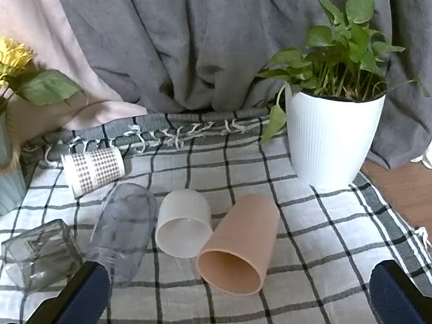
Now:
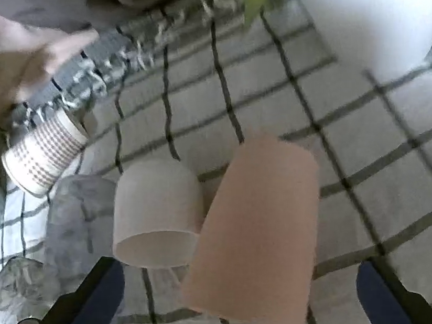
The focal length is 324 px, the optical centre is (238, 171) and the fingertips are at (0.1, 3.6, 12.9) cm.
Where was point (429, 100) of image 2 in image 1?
[343, 205]
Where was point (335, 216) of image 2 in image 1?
[282, 247]
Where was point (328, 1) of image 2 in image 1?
[305, 143]
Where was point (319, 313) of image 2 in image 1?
[267, 292]
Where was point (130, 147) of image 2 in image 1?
[157, 189]
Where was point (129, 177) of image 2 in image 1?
[174, 195]
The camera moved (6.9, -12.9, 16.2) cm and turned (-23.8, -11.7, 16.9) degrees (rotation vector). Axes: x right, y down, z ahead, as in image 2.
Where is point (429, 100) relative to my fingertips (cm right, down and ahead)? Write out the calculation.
In image 1: (343, 205)
Lens distortion: too large to triangulate
Depth by eye ~ 21.8 cm
Right of the camera ~ 15.0 cm
Down from the camera ~ -5.6 cm
From the fingertips = (right, down, depth) - fingertips = (15.0, -5.6, 21.8) - (0.1, 3.6, 12.9) = (14.9, -9.2, 8.9) cm
If I closed now, would that point be between the fingertips? no
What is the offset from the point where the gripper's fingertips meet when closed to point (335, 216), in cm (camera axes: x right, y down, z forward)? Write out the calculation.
In image 1: (282, 247)
Lens distortion: small
With the camera's turn undone = (282, 247) rotated by (23.8, 11.7, -16.9) degrees = (353, 85)
Disparity in y = 85 - 216 = -131 px
Pixels from centre = 85 - 171 = -86 px
Depth = (focal length * move down - pixels from centre * move ahead) / disparity = (324 * (-12.9) - (-86) * 16.2) / (-131) = (-4179.6 - (-1393.2)) / (-131) = -2786.4 / (-131) = 21.3 cm
Right of the camera ~ 6.7 cm
Down from the camera ~ 3.0 cm
From the fingertips = (right, down, depth) - fingertips = (6.7, 3.0, 21.3) - (0.1, 3.6, 12.9) = (6.6, -0.6, 8.4) cm
If I closed now, would that point be between the fingertips? no
